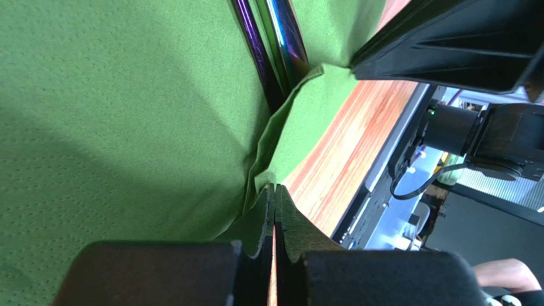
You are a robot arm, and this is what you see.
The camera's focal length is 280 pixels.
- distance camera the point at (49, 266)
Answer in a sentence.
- The z-distance from the camera to the point at (49, 266) is 3.0 in.
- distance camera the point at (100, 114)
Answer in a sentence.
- The z-distance from the camera to the point at (100, 114) is 2.9 in.
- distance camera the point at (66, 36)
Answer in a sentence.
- The z-distance from the camera to the point at (66, 36) is 2.5 in.
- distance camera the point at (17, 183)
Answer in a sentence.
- The z-distance from the camera to the point at (17, 183) is 2.6 in.
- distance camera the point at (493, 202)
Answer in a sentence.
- The z-distance from the camera to the point at (493, 202) is 142.2 in.
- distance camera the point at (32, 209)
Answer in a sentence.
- The z-distance from the camera to the point at (32, 209) is 2.7 in.
